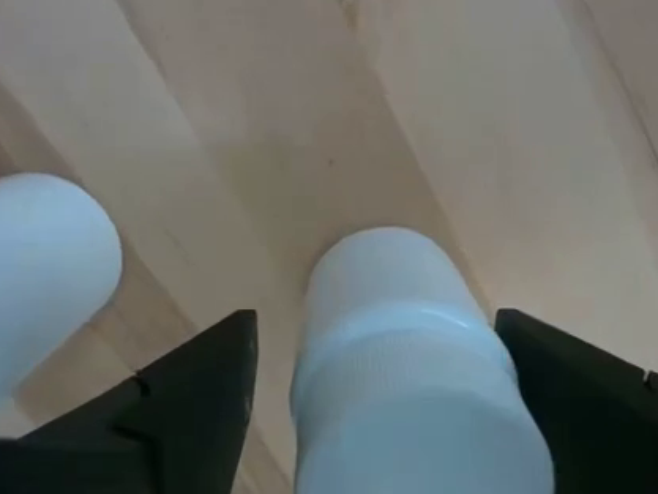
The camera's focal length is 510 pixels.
which is nearer, the upright bottle at pixel (x=412, y=387) or pixel (x=85, y=273)
Answer:
the upright bottle at pixel (x=412, y=387)
How far from the camera would you say pixel (x=314, y=479) is? Give it in cm. Roughly is fine. Spell it out.
Answer:
seven centimetres
Please report the distance between the lens and pixel (x=472, y=351). Give it in cm. Roughly is fine. Spell it out.
Answer:
seven centimetres
Tell me if pixel (x=652, y=276) is beyond 6 centimetres from the camera.
Answer:
yes
How far does pixel (x=594, y=414) lie from the point of view of this shot? Give it in cm. Roughly is fine. Spell it out.
Answer:
seven centimetres
From where this photo was taken, how far away is pixel (x=542, y=365)? Give it in cm. Roughly is fine. Spell it out.
Answer:
nine centimetres
